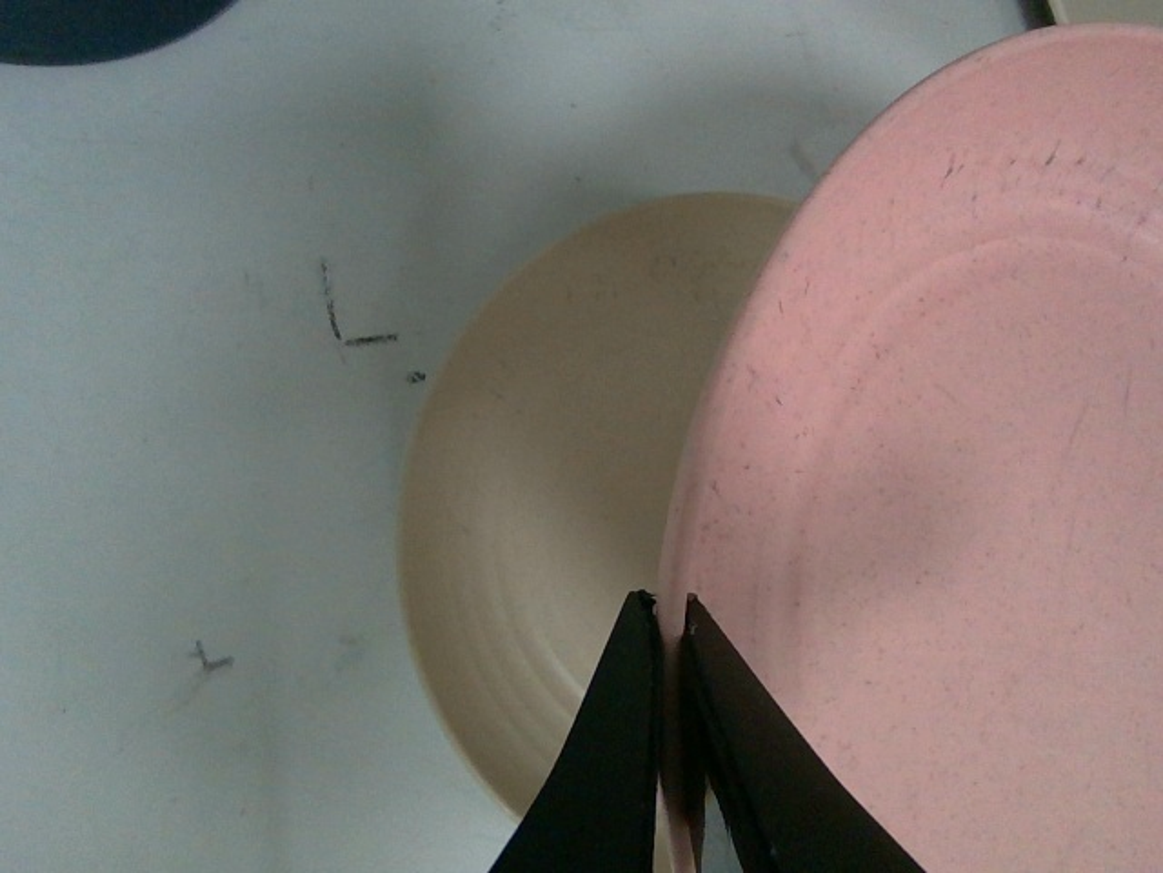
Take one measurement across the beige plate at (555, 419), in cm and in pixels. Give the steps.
Real size ~ 16.4 cm
Opposite edges: (452, 733), (647, 204)
Apparent size = sqrt((647 - 452)**2 + (733 - 204)**2) = 564 px
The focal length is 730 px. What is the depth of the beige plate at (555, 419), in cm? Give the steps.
Distance from the camera = focal length * real size / apparent size = 730 * 16.4 / 564 = 21.2 cm
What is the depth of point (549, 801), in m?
0.065
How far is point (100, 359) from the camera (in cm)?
21.5
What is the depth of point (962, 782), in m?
0.135
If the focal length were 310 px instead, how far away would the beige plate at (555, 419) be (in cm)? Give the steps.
Distance from the camera = focal length * real size / apparent size = 310 * 16.4 / 564 = 9.0 cm
